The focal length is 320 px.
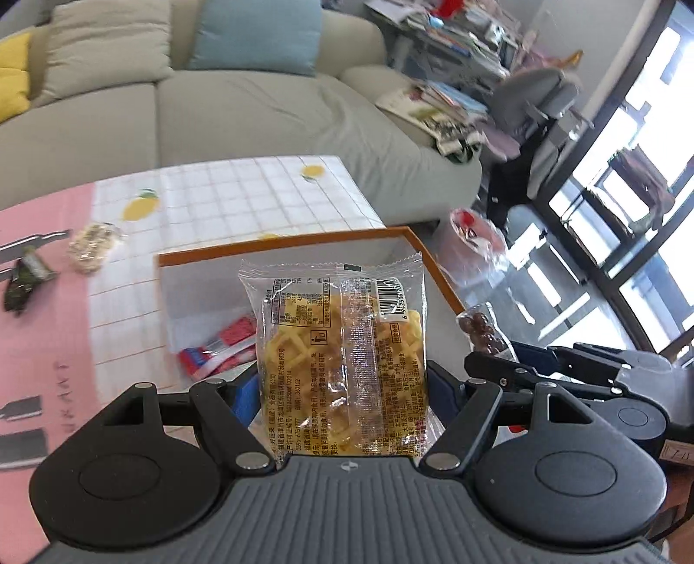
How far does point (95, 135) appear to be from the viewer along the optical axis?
1.525 feet

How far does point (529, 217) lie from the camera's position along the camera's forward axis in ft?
6.21

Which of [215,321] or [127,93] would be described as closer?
[215,321]

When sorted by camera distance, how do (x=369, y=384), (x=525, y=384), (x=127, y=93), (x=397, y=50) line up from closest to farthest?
(x=369, y=384), (x=525, y=384), (x=127, y=93), (x=397, y=50)

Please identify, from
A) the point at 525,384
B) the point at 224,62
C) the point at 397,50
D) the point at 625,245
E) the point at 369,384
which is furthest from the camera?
the point at 625,245

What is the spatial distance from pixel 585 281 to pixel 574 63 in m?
1.37

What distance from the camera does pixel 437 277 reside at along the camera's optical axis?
1.185 feet

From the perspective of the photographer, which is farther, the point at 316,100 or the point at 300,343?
the point at 316,100

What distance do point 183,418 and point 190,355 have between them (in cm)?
24.7

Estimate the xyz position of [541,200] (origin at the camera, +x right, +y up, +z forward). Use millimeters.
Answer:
(1284, 594, 1824)

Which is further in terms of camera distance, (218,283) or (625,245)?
(625,245)

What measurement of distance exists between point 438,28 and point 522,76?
0.40 metres

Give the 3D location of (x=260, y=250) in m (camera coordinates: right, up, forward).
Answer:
(-0.086, 0.038, 0.304)

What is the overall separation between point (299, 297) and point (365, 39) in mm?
1413

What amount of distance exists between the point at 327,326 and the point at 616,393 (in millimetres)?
158

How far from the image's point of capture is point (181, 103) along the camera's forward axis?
61.6 centimetres

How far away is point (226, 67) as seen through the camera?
31.28 inches

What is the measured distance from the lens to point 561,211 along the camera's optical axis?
1736mm

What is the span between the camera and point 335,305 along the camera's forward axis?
13.7cm

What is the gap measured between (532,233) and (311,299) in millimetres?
2133

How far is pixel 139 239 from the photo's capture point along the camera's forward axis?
37.7 cm

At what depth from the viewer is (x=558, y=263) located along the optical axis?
1729mm

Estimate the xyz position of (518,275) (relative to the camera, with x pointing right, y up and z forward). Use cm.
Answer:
(97.1, 8.0, 167.7)
